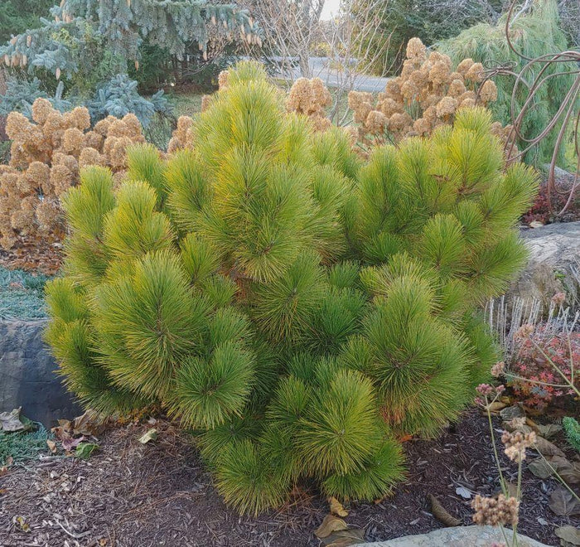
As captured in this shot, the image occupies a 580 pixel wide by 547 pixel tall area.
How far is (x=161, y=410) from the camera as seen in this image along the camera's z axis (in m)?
2.69

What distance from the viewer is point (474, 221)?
2.17m

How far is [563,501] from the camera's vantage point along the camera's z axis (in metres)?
2.25

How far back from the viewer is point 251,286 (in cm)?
200

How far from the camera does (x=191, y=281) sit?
1.86 meters

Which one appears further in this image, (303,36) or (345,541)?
(303,36)

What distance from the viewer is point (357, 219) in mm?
2240

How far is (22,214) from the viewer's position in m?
4.41

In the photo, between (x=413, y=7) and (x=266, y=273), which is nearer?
(x=266, y=273)

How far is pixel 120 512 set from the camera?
208cm

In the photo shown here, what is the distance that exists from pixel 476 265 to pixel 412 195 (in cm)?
43

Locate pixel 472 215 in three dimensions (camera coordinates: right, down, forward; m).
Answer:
(0.72, -0.23, 2.15)

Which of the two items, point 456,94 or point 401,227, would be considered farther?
point 456,94

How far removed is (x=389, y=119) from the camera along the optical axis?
16.5ft

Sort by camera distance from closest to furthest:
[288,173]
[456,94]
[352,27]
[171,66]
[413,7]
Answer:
[288,173]
[456,94]
[352,27]
[171,66]
[413,7]

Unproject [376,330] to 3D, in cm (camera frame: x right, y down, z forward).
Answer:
(28, 18, 178)

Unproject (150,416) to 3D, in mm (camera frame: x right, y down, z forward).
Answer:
(-675, 691, 2654)

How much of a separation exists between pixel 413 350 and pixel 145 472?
1268 millimetres

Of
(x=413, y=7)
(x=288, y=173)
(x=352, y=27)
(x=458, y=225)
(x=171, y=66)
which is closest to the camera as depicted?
(x=288, y=173)

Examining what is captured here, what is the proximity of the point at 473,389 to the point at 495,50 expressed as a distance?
6331mm

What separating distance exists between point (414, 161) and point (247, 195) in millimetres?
765

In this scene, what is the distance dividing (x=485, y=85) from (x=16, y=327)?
451 centimetres

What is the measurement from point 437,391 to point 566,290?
2.58 m
